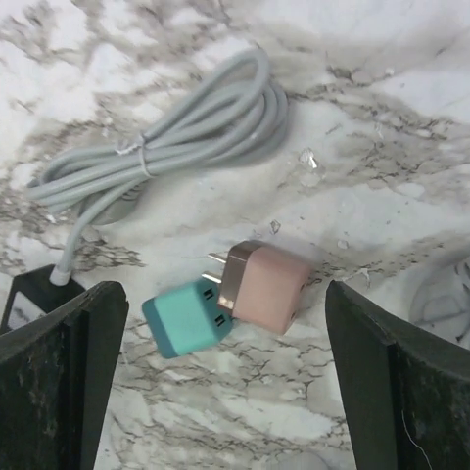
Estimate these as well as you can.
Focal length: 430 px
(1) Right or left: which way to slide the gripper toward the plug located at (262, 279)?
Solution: It's right for the plug located at (262, 279).
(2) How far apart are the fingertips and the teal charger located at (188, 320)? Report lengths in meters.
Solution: The teal charger located at (188, 320) is 0.120 m away.
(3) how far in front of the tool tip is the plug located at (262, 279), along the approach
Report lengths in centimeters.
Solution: Close to 5.2 cm.
